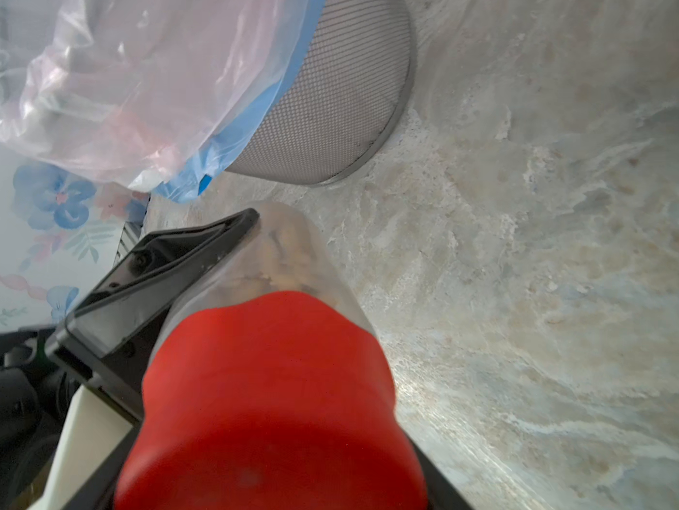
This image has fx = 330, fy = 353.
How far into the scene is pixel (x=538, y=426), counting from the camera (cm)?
Approx. 28.2 cm.
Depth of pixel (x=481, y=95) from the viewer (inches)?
Approx. 12.1 in.
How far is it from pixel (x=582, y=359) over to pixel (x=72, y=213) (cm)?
Approx. 75.6 cm.
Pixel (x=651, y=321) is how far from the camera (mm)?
Approx. 256 mm.
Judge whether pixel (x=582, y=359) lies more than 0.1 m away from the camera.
Yes.
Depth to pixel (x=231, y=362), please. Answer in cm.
Approx. 6.1 cm.
